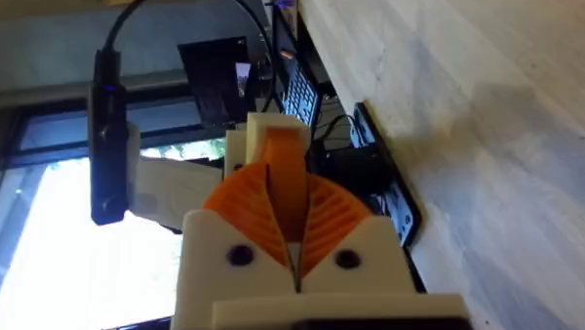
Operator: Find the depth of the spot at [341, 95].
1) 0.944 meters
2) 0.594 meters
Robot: 2
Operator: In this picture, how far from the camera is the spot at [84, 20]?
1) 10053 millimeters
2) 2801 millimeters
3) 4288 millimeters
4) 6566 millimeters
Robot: 2
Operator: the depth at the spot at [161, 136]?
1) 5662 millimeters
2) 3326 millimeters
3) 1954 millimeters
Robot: 2
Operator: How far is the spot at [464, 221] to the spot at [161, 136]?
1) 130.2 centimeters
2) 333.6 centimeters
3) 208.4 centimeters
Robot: 2
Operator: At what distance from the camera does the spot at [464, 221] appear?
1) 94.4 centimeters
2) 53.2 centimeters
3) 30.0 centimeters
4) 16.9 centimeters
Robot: 3
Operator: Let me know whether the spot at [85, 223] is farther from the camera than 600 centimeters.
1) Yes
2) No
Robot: 2
